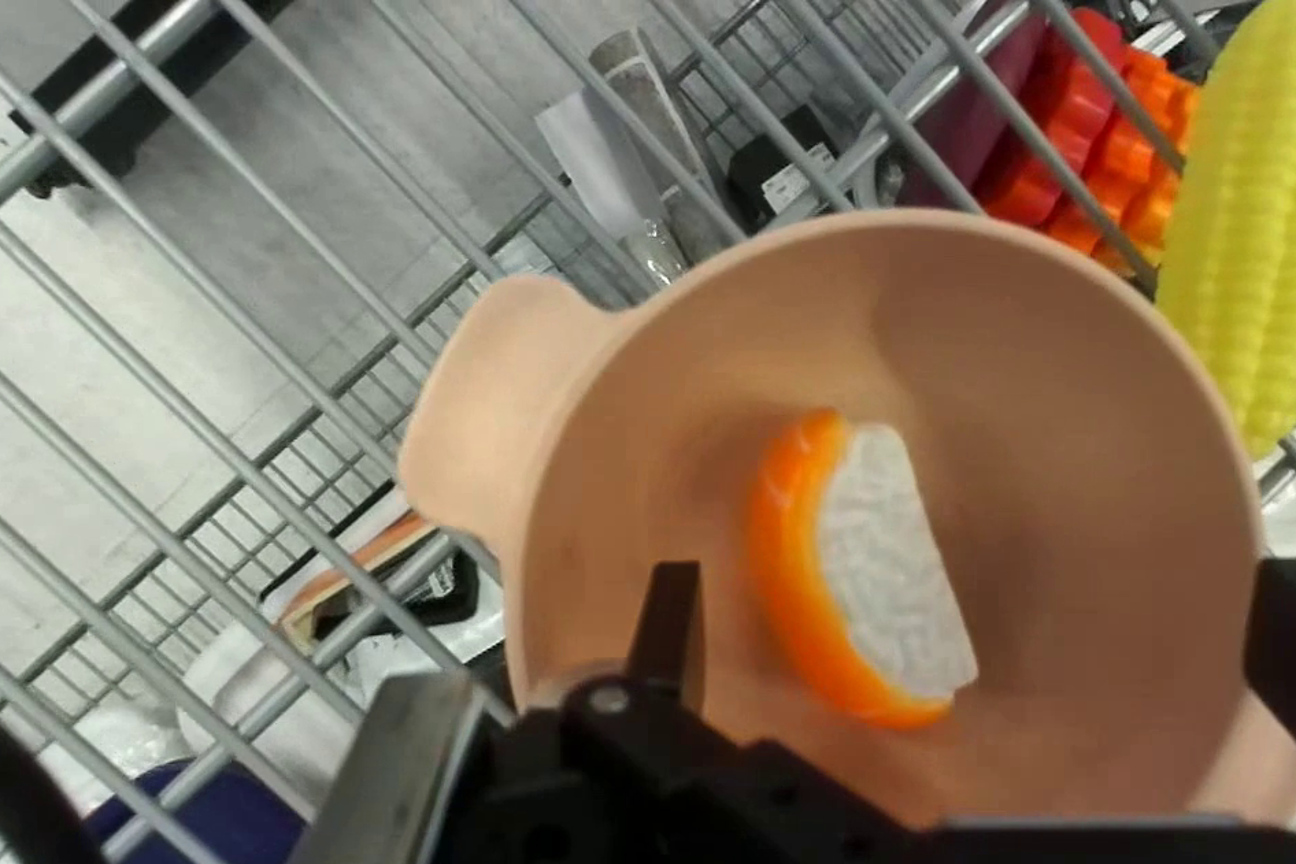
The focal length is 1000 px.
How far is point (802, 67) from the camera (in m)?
0.753
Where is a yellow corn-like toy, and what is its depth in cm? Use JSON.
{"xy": [1267, 204], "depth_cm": 18.8}
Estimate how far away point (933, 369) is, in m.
0.190
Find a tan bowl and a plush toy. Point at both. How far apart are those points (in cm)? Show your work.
Tan bowl: at (1091, 399), depth ≈ 18.0 cm
Plush toy: at (863, 589), depth ≈ 19.3 cm
Difference across the image ≈ 5.3 cm
Depth difference = 19.3 − 18.0 = 1.3 cm
Distance = √(difference across the image² + depth difference²) = √(5.3² + 1.3²) = 5.5 cm
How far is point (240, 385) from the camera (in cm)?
84.8
